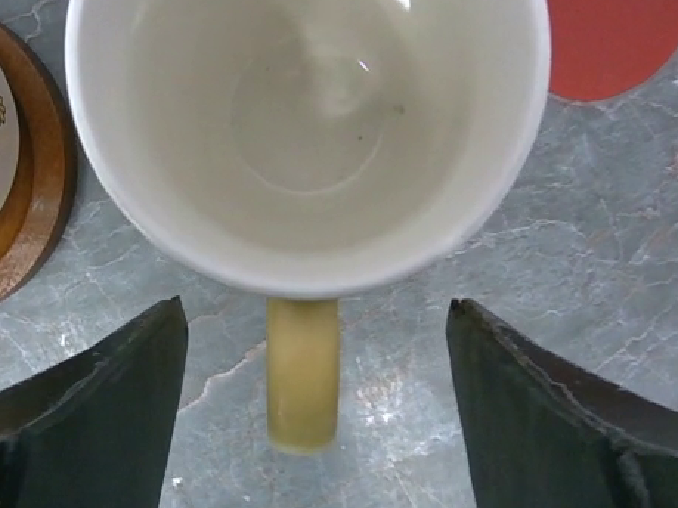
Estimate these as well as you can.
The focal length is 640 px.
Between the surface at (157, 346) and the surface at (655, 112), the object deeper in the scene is the surface at (655, 112).
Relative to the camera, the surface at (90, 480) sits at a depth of 86 mm.
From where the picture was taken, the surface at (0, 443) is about 67 mm away.
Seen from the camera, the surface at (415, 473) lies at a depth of 228 mm.
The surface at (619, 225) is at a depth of 223 mm.
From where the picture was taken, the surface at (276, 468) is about 225 mm away.
